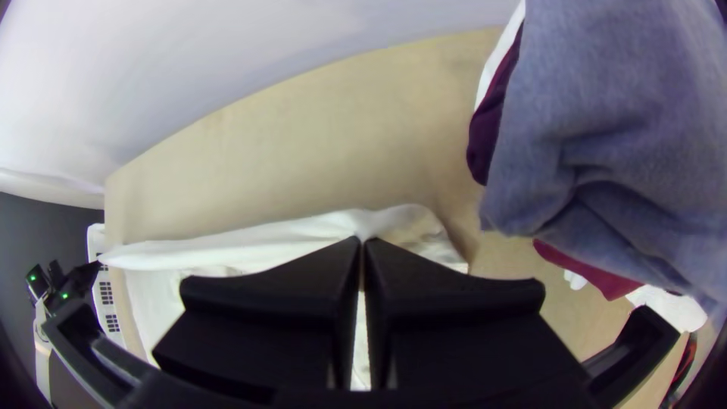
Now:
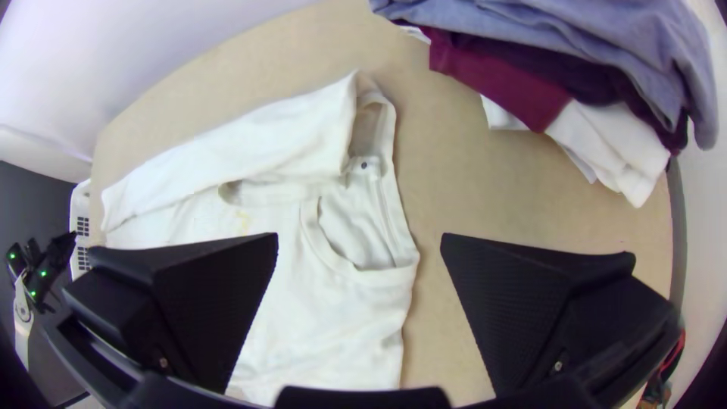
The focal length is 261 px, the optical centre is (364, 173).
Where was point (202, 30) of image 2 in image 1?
[198, 83]
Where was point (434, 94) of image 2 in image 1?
hidden
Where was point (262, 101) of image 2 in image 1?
[287, 214]
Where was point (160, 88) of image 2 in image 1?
[161, 153]
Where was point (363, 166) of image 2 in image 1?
hidden
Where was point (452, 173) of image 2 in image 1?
hidden
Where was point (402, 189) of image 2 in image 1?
hidden
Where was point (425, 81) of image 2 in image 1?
hidden
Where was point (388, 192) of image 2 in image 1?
hidden
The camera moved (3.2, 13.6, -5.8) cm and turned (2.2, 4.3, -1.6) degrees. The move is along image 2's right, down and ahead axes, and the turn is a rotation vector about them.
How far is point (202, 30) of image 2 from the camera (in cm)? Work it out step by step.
In image 1: (198, 83)
Lens distortion: too large to triangulate
Depth ≈ 36.2 cm
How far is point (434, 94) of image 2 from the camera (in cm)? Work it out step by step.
In image 1: hidden, so can't triangulate
Depth ≈ 24.4 cm
